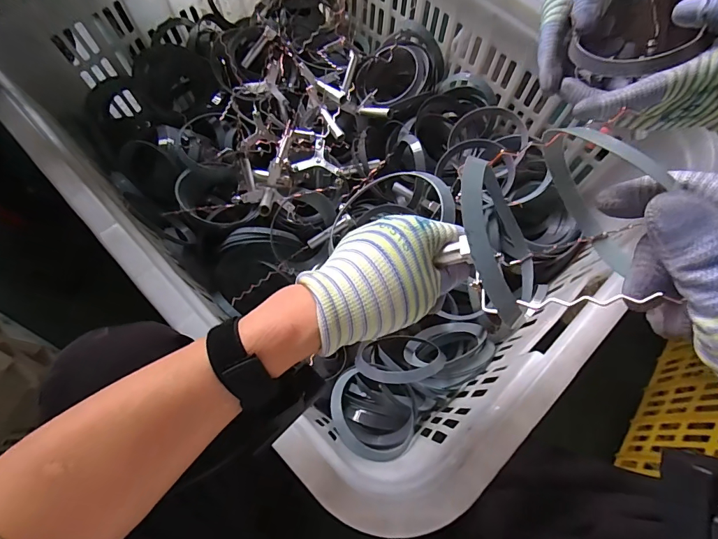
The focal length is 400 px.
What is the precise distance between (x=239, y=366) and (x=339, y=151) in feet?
1.57

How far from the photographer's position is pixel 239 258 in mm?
585

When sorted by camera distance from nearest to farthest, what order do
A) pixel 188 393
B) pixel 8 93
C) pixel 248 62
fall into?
pixel 188 393, pixel 8 93, pixel 248 62

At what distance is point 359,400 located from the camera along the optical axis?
1.832 feet

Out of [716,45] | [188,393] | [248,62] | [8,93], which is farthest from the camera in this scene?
[248,62]

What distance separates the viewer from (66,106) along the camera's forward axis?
2.091ft

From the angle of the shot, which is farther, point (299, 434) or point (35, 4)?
point (35, 4)

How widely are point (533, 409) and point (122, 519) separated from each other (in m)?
0.31

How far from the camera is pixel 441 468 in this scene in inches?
13.55

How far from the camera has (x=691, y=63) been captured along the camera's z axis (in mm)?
321

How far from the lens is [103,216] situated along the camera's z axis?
0.40 metres

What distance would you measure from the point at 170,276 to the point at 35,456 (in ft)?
0.64

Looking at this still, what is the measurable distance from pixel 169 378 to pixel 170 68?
0.67 meters

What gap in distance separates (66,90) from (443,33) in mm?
593

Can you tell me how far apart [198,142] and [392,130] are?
0.31m

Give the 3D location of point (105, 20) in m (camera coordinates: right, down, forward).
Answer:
(-0.377, -0.370, 0.597)

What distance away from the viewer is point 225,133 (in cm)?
62.2

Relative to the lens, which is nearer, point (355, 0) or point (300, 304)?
point (300, 304)

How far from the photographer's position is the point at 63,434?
0.23 m

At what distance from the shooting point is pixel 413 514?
0.32 m

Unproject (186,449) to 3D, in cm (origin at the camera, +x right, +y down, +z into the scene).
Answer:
(-10.8, 11.3, 25.0)

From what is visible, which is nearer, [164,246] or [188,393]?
[188,393]

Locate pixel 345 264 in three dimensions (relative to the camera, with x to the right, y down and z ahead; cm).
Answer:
(-0.9, -0.4, 26.8)
